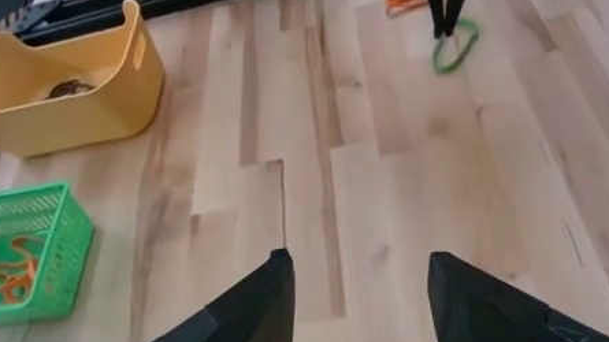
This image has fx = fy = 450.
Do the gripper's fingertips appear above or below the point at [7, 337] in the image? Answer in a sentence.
The gripper's fingertips appear above the point at [7, 337] in the image.
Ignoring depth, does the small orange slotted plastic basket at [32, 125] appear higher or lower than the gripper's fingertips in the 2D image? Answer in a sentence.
The small orange slotted plastic basket at [32, 125] is higher in the 2D image.
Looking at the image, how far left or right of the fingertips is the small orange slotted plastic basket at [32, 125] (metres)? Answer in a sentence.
Lining my fingers up with the small orange slotted plastic basket at [32, 125] takes a sideways move of 0.296 m to the left.
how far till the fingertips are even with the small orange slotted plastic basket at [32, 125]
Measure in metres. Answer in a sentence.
The small orange slotted plastic basket at [32, 125] lies ahead of the gripper tips, along the gripper axis, by 0.329 m.
